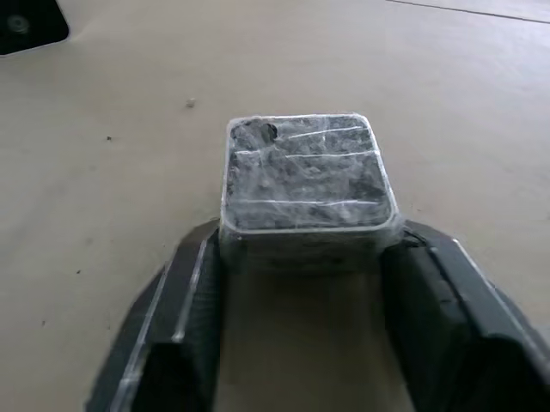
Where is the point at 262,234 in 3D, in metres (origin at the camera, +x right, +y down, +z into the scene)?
(-0.002, 0.007, 0.077)

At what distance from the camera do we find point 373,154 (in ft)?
0.308

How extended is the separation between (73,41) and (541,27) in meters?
0.259

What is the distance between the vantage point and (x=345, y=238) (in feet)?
0.254

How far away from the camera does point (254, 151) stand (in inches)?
3.76

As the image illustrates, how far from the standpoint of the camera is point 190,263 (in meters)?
0.076

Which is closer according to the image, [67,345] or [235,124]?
[67,345]

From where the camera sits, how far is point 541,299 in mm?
85

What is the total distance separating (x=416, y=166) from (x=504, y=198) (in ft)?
0.097

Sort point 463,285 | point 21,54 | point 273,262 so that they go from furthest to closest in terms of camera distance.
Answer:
1. point 21,54
2. point 273,262
3. point 463,285

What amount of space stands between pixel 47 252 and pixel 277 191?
0.234 ft

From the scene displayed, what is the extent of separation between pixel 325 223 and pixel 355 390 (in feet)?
0.123

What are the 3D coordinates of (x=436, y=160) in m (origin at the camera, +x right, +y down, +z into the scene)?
(0.060, -0.015, 0.121)

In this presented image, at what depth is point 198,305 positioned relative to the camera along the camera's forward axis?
0.224 feet

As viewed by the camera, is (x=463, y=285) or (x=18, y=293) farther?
(x=18, y=293)

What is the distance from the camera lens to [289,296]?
87 millimetres

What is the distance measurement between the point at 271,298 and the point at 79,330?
1.89 inches

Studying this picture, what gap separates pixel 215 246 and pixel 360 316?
40mm

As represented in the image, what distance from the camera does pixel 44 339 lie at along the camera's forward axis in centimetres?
8.2

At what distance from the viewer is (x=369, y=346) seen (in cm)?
7.9

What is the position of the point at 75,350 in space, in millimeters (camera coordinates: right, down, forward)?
(-46, 35, 79)

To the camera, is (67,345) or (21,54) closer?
(67,345)

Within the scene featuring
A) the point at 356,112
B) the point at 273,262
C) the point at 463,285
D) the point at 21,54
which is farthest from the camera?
the point at 21,54
